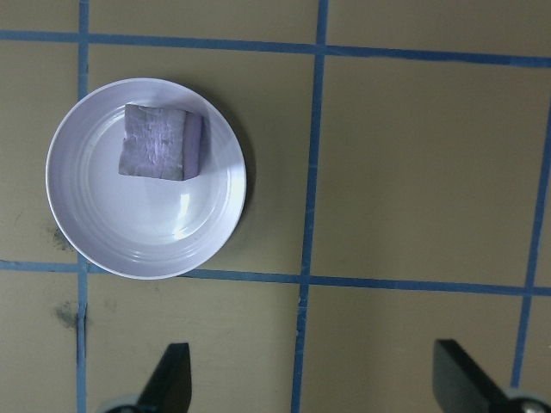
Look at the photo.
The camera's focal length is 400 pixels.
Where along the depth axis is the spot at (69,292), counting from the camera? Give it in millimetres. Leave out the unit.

432

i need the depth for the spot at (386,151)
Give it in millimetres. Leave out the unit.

412

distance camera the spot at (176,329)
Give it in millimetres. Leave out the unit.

435

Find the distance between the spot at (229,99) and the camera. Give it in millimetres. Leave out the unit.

408

